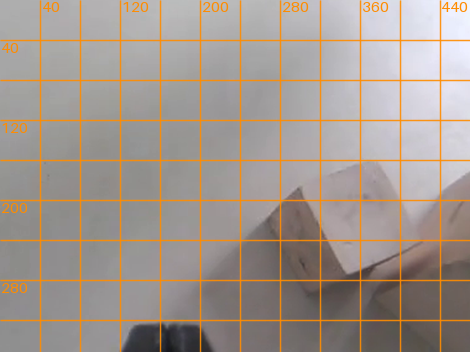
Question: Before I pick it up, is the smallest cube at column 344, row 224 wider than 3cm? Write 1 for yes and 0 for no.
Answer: 1

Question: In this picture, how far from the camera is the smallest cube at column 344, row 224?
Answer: The estimated depth of the smallest cube at column 344, row 224 from the camera is 24.0cm.

